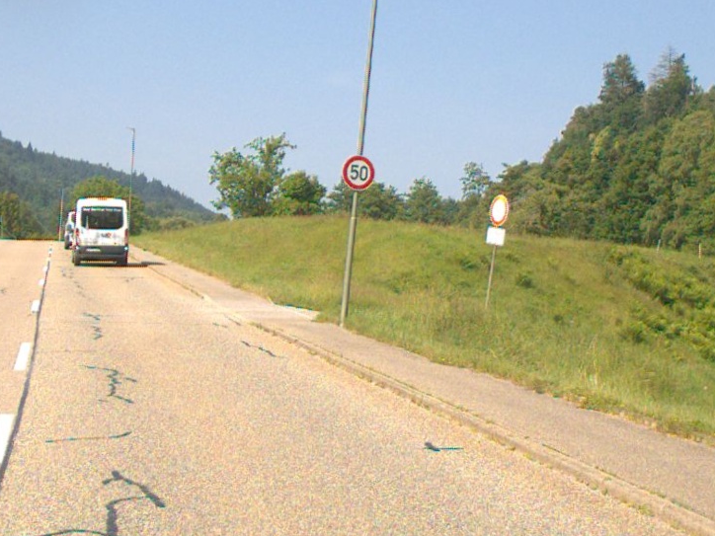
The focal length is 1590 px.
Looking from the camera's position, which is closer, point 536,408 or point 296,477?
point 296,477

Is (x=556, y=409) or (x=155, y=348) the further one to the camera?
(x=155, y=348)

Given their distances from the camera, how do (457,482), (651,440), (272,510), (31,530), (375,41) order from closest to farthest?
(31,530)
(272,510)
(457,482)
(651,440)
(375,41)

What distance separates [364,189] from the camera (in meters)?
28.1

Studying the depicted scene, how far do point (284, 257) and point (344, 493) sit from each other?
45.2 metres

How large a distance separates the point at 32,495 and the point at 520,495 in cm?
293

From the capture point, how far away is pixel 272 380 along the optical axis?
17.1 metres

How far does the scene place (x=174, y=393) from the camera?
15465 mm

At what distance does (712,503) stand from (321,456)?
125 inches

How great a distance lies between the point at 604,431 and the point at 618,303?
50292mm

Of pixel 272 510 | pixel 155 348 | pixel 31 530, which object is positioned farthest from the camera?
pixel 155 348

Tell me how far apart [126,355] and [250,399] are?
5288mm

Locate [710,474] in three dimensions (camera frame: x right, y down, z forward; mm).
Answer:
(2255, 1260, 10380)

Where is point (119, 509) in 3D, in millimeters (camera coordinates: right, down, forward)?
(-1346, 1306, 8996)

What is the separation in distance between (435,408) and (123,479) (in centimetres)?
508

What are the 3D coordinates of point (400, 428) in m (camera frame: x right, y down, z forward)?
(0.35, 1.25, 13.05)

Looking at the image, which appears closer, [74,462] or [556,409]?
[74,462]

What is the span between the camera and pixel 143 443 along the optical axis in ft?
38.7

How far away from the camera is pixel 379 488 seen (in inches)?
390

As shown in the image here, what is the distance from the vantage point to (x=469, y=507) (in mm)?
9343

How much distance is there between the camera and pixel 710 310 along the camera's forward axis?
6898 cm

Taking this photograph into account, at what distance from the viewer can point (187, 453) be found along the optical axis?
11.2 m

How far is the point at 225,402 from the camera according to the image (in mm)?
14772
